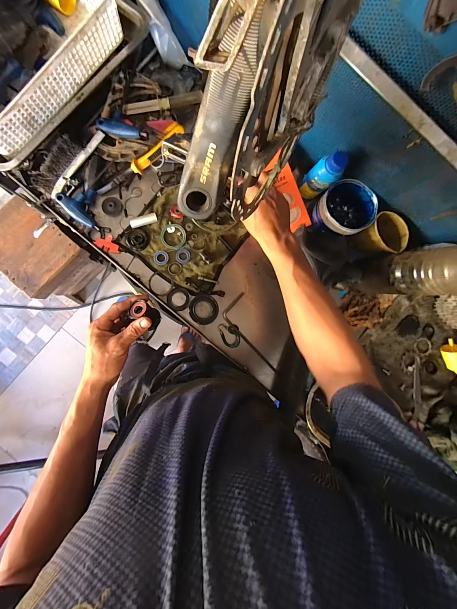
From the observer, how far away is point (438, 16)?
248 millimetres

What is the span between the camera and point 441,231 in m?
0.51

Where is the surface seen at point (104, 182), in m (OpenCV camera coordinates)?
(-0.258, -0.256, 0.505)

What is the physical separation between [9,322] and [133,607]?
145.9cm

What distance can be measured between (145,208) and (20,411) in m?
1.33

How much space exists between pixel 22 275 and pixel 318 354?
1.00 meters

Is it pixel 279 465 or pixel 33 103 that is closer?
pixel 279 465

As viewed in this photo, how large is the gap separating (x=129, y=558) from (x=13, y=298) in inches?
56.74

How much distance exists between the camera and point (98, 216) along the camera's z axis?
1.694 ft

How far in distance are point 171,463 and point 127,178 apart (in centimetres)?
50.9

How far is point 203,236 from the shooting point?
553mm

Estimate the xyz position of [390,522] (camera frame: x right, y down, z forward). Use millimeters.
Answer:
(115, 154, 222)

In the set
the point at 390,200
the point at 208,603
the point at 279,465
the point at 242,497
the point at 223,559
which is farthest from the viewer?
the point at 390,200

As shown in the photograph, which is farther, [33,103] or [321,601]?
[33,103]

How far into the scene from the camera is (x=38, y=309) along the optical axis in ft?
4.05

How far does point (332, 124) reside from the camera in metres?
0.44

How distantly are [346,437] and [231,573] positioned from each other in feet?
0.57

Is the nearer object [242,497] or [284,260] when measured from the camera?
[242,497]

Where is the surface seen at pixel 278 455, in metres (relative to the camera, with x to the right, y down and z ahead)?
(0.045, 0.140, 0.276)

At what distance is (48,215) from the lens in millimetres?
506

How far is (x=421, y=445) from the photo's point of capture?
0.905 ft

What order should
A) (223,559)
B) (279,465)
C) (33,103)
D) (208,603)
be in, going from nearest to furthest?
(208,603), (223,559), (279,465), (33,103)

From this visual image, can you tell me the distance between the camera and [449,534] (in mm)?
211
